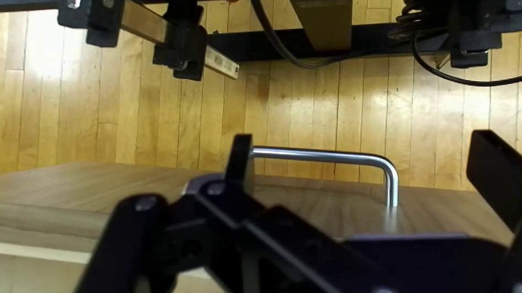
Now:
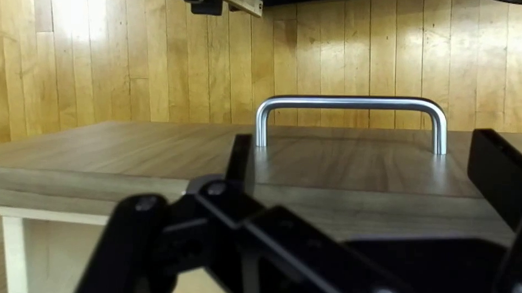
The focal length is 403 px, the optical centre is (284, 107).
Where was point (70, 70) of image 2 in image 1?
[37, 110]
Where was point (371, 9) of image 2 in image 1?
[340, 71]
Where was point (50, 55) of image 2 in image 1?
[17, 93]
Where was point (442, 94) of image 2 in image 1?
[404, 155]
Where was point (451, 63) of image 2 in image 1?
[413, 126]
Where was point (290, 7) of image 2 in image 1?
[264, 63]
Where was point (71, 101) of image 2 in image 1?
[34, 141]
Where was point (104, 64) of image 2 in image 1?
[73, 106]
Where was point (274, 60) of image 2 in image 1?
[245, 112]
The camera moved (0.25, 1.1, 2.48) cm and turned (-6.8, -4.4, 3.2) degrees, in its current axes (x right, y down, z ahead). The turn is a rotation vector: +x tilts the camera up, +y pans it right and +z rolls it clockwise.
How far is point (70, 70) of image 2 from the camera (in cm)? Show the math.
Match in image 1: (37, 110)
Lens distortion: small
Without the rotation = (37, 110) rotated by (6.8, 4.4, -3.2) degrees = (76, 75)
Parallax in x = 76 − 70 = 6 px, too small to triangulate
Estimated depth ≈ 111.9 cm
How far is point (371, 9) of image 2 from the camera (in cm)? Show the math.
Match in image 1: (340, 71)
Lens distortion: small
Without the rotation = (340, 71) rotated by (6.8, 4.4, -3.2) degrees = (370, 17)
Parallax in y = 17 − 9 = 8 px, too small to triangulate
Estimated depth ≈ 93.3 cm
